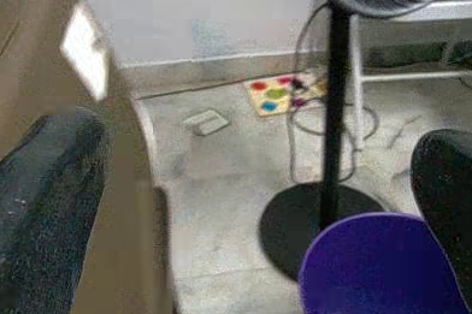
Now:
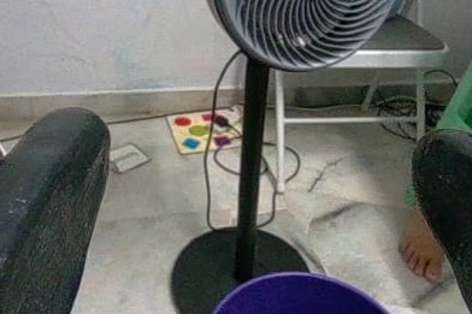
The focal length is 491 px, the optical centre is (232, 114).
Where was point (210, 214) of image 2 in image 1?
[292, 171]
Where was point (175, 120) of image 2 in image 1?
[251, 85]
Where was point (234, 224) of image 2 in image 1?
[316, 179]
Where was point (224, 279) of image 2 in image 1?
[310, 230]
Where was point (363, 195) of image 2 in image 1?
hidden
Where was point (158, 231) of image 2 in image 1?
[244, 187]
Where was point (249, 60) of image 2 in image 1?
[333, 15]
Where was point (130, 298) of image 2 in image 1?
[223, 247]
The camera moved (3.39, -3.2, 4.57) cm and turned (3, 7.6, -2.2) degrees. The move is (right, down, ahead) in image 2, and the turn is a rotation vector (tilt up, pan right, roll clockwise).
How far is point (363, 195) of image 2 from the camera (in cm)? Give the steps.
Match in image 1: hidden, so can't triangulate
Estimated depth ~ 126.7 cm
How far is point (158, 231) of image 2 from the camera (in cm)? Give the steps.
Match in image 1: (244, 187)
Lens distortion: small
Without the rotation = (244, 187) rotated by (-3, -7.6, 2.2) degrees = (175, 213)
Parallax in y = 213 - 231 = -18 px
Pixels from centre = 213 - 114 = 99 px
Depth = (focal length * move down - pixels from centre * move ahead) / parallax = (491 * (-3.2) - 99 * 4.57) / (-18) = (-1571.2 - 452.43) / (-18) = -2023.63 / (-18) = 112.4 cm
